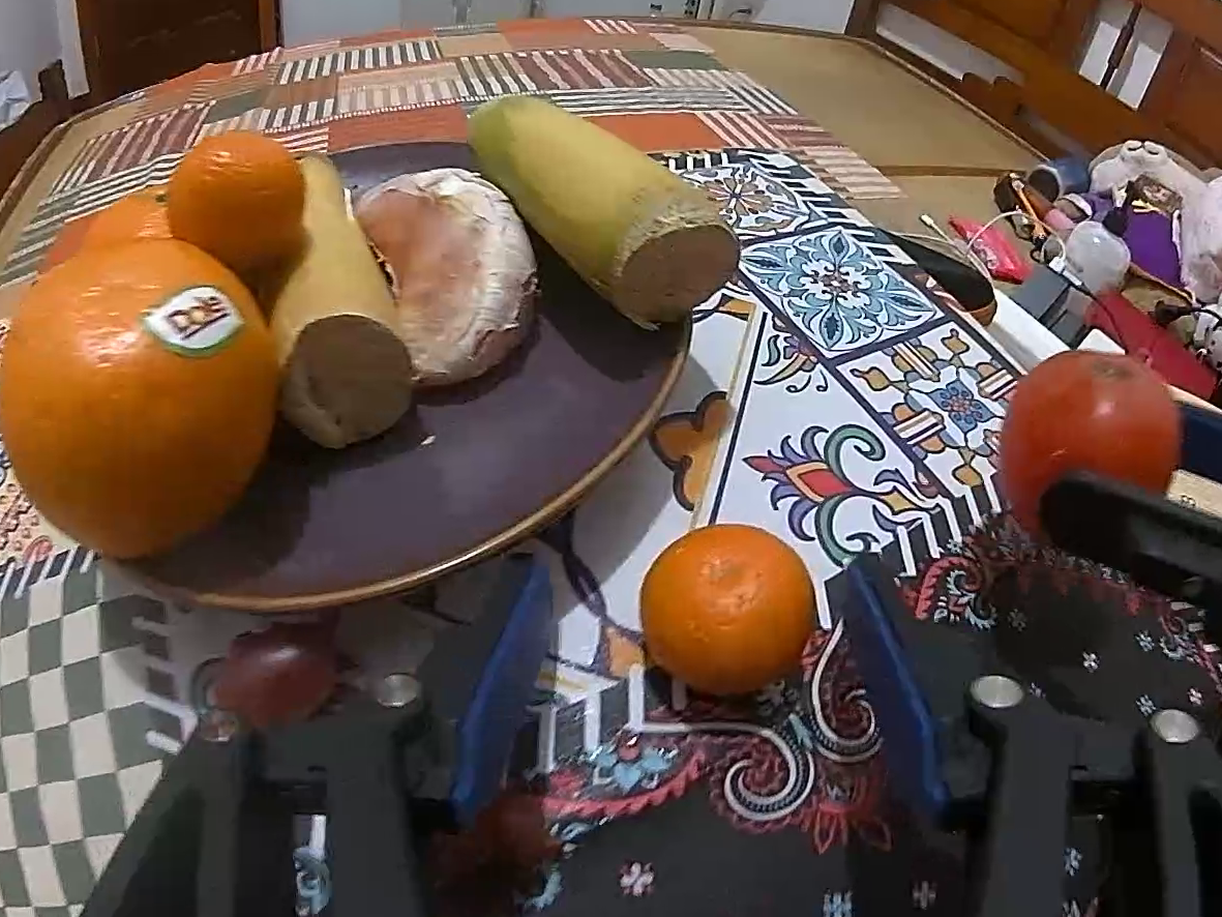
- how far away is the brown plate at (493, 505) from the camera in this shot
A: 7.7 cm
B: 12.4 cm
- B
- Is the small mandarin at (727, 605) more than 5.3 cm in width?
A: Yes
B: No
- B
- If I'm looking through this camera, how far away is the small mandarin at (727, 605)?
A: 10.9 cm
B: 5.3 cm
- A
